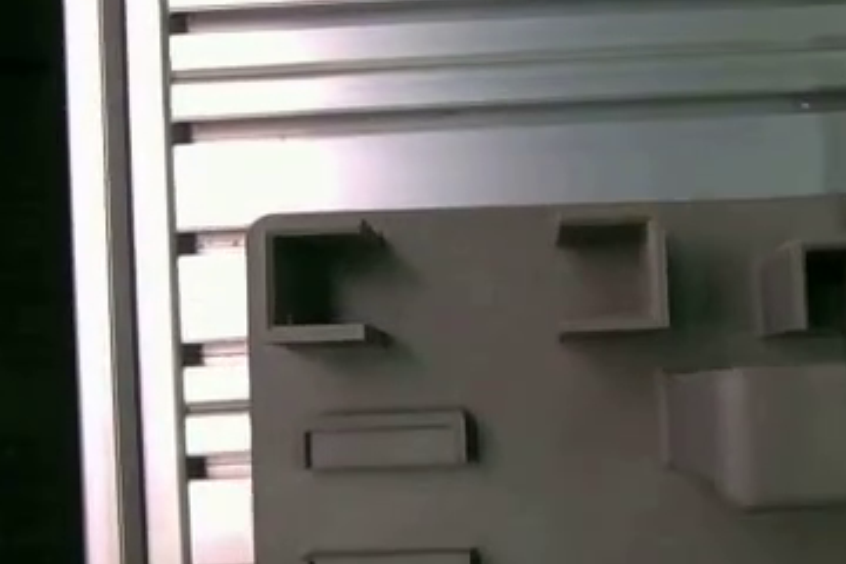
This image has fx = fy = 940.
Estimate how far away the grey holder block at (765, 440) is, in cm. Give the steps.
Physical span ≈ 2.8 cm
Endpoints: (760, 368), (770, 509)
Span in pixels = √((770 - 760)² + (509 - 368)²) = 141 px
Distance from the camera = focal length · physical span / span in pixels = 940 · 2.8 / 141 = 18.7 cm
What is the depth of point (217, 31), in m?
0.335
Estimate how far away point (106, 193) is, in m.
0.330
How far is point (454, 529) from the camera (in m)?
0.322
